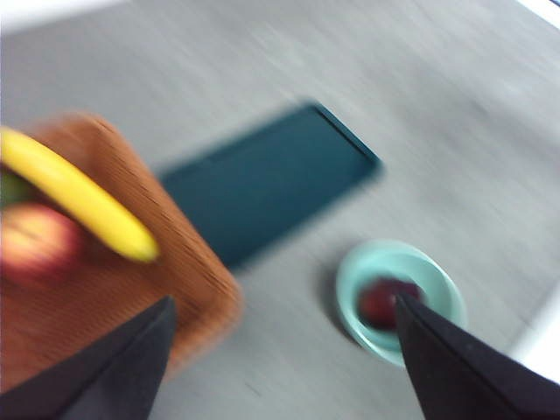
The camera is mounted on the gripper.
I want to know how far the plum seen at <387, 301> is from the camera.
about 0.383 meters

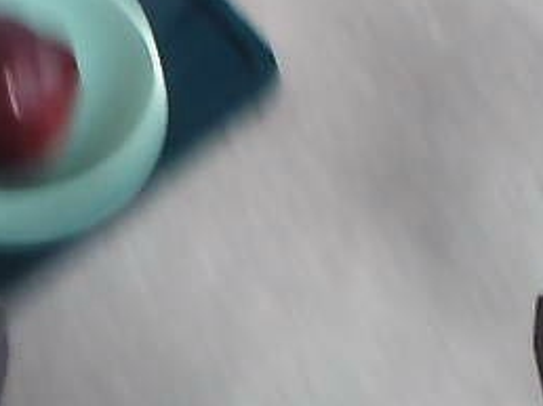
I want to know how far pixel <247, 116> is from the camera.
about 0.449 meters

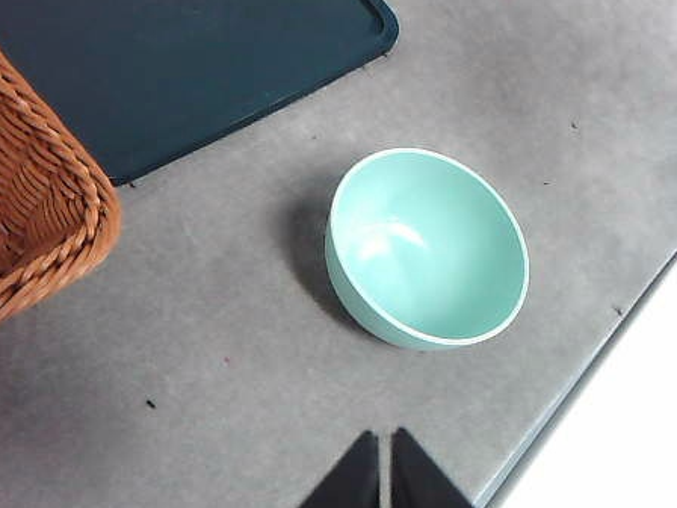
I want to know how far pixel <653, 250> is from the camera.
about 0.515 meters

